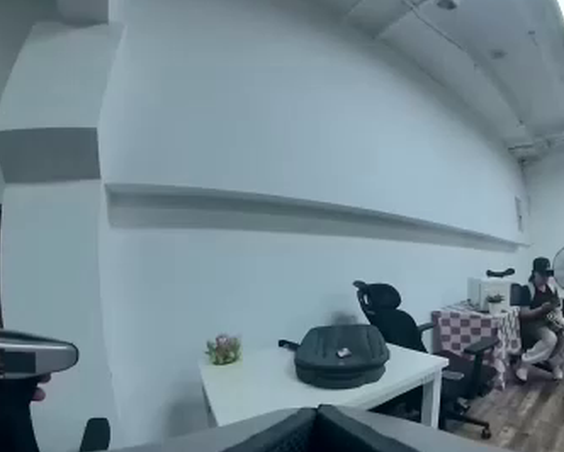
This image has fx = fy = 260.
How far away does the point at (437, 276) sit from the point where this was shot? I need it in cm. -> 201.0 centimeters
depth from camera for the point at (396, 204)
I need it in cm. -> 168.7 centimeters
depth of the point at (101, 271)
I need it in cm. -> 90.8 centimeters
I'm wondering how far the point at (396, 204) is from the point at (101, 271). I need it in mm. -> 1715 millimeters
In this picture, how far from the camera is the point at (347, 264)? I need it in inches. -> 62.4 inches
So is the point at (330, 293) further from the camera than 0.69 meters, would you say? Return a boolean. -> True
